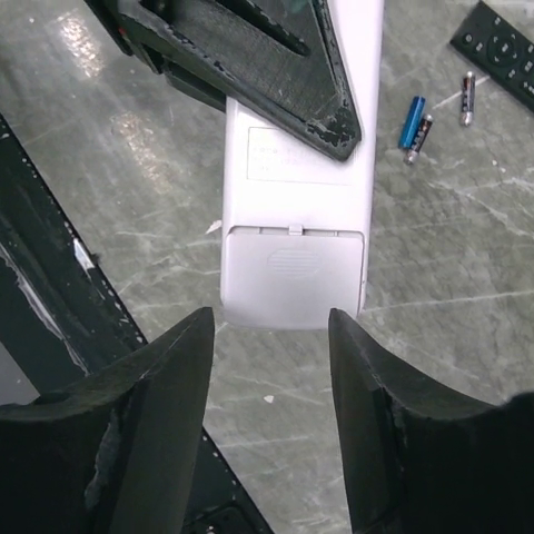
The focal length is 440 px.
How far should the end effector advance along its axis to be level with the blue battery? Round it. Approx. 10 inches.
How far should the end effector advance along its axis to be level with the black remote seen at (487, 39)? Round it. Approx. 11 inches.
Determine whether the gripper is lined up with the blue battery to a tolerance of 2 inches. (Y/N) N
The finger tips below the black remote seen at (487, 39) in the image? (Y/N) Y.
